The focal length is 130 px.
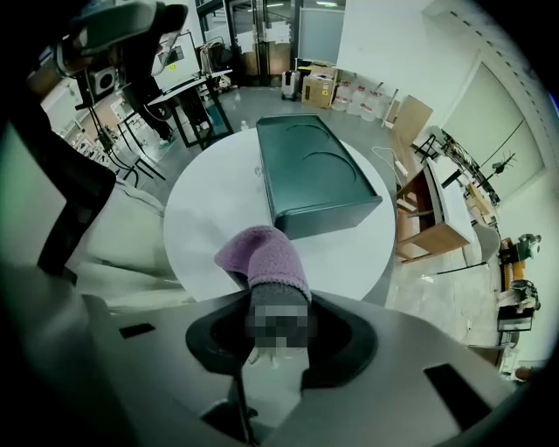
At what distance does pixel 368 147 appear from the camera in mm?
1336

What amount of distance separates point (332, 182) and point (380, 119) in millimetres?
3159

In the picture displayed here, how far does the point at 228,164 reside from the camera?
28.8 cm

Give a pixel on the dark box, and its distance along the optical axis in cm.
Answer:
(310, 175), 17.0 cm

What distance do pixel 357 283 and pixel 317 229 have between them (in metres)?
0.11

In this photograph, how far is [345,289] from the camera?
17.5 centimetres

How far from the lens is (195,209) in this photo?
235mm

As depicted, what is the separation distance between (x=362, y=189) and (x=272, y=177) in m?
0.12

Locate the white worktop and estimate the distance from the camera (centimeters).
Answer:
(205,210), 23.4 centimeters

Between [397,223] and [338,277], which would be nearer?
[338,277]

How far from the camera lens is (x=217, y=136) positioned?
54.04 inches

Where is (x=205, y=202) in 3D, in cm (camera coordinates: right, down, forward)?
(-15.1, -4.4, 24.2)

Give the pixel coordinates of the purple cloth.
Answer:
[263,256]

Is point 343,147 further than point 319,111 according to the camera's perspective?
No

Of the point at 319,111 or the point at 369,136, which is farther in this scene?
the point at 319,111

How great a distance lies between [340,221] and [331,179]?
0.06 m

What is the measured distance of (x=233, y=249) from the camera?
0.397 ft

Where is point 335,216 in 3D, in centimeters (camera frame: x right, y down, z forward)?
(7.0, -1.1, 16.2)

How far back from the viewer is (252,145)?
1.033 feet

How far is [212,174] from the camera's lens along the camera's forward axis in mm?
276
